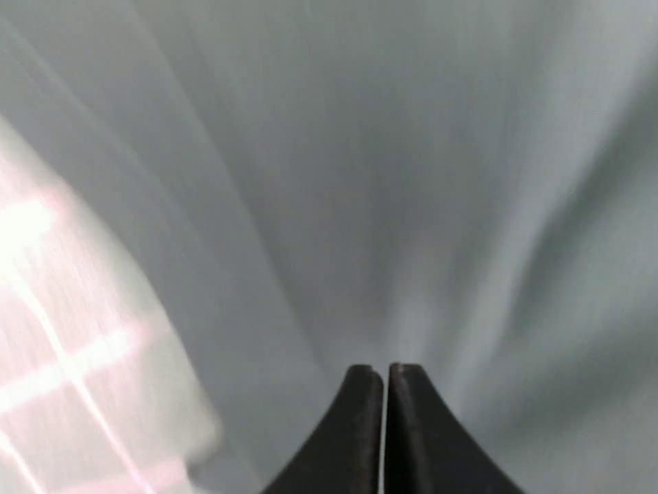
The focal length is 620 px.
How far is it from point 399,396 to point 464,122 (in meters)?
0.057

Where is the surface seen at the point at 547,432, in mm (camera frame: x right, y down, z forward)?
(54, 46, 149)

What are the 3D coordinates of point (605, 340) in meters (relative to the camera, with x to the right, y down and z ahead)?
(0.062, 0.021, 0.135)

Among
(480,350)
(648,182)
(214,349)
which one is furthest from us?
(214,349)

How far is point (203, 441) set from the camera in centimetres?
18.3

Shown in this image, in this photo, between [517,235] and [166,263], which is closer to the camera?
[517,235]

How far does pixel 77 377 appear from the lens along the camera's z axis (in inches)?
7.35

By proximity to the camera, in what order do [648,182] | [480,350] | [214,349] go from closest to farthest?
[648,182] → [480,350] → [214,349]

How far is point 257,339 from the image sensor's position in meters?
0.163

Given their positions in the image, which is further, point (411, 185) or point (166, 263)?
point (166, 263)

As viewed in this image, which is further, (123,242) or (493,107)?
(123,242)

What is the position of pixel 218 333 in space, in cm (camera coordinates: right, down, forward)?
(-2.9, 2.3, 16.5)

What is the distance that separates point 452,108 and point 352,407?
6.2 centimetres

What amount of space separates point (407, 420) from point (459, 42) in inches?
2.76

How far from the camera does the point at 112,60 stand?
0.139m

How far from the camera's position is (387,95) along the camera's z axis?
12.5cm

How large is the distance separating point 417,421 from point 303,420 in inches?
3.32

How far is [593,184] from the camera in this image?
12.1 cm

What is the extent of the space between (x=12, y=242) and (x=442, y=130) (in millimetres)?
119

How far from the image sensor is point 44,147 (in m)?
0.155

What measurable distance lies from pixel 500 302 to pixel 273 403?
0.069 metres

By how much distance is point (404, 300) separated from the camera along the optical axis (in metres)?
0.145

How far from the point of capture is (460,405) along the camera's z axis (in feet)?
0.503
